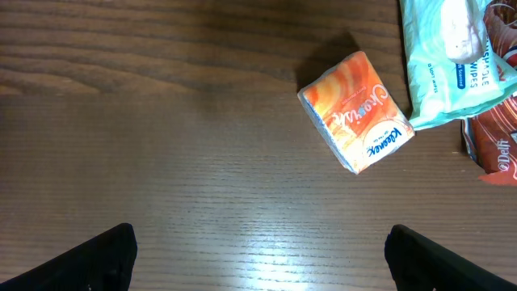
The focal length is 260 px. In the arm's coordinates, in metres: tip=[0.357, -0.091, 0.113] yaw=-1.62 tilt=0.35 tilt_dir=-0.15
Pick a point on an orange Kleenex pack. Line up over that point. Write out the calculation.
Orange Kleenex pack: at (361, 124)
Going straight down, the gripper lands at: (253, 171)
Error right in the picture ≈ 0.073 m
Error up in the picture ≈ 0.041 m
Picture right, in the arm's axes = (cos(yaw), sin(yaw)) = (cos(-1.62), sin(-1.62)) = (-0.049, -0.999)
Picture up, in the arm's axes = (-sin(yaw), cos(yaw)) = (0.999, -0.049)
Move = error right · picture right + error up · picture up = 0.073 · (-0.049, -0.999) + 0.041 · (0.999, -0.049) = (0.037, -0.075) m
Goal = tip + move = (0.357, -0.091) + (0.037, -0.075) = (0.394, -0.166) m
Distance to move = √(0.037² + (-0.075)²) = 0.084 m
Lined up to begin with (within 0.02 m)? 0.084 ≥ 0.02, so no
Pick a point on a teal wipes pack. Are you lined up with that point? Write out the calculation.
Teal wipes pack: at (456, 90)
Going straight down, the gripper lands at: (253, 171)
Error right in the picture ≈ 0.139 m
Error up in the picture ≈ 0.066 m
Picture right, in the arm's axes = (cos(yaw), sin(yaw)) = (cos(-1.62), sin(-1.62)) = (-0.049, -0.999)
Picture up, in the arm's axes = (-sin(yaw), cos(yaw)) = (0.999, -0.049)
Move = error right · picture right + error up · picture up = 0.139 · (-0.049, -0.999) + 0.066 · (0.999, -0.049) = (0.059, -0.142) m
Goal = tip + move = (0.357, -0.091) + (0.059, -0.142) = (0.416, -0.233) m
Distance to move = √(0.059² + (-0.142)²) = 0.154 m
Lined up (within 0.02 m)? 0.154 ≥ 0.02, so no
